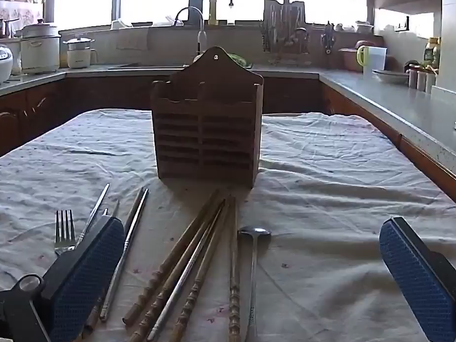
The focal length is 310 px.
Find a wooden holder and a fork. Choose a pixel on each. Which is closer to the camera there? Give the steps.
Wooden holder: pixel (207, 110), depth ≈ 39.3 cm
Fork: pixel (64, 217), depth ≈ 29.5 cm
Compare the depths: 29.5 < 39.3
Closer: fork
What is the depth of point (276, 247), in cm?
28.9
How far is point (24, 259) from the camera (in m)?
0.213
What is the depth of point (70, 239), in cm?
26.2
